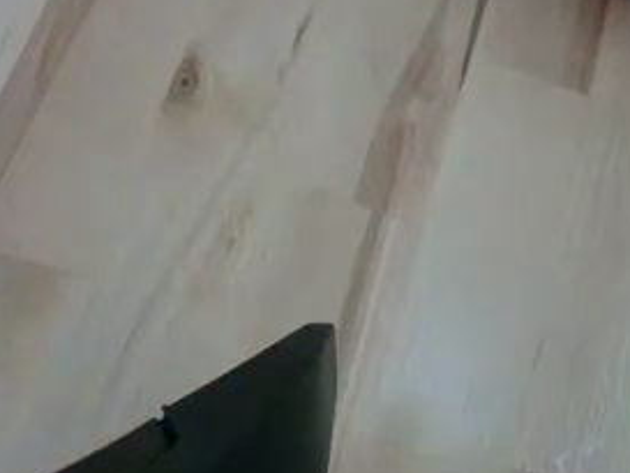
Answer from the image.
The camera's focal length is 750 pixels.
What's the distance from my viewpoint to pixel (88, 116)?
Maybe 24.0 cm.
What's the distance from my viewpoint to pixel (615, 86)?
Maybe 25.1 cm.
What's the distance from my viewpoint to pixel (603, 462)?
Maybe 21.9 cm.
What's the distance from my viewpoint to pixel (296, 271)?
Maybe 23.0 cm.
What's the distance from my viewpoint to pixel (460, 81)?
Maybe 24.8 cm.
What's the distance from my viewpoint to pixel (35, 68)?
Maybe 24.3 cm.
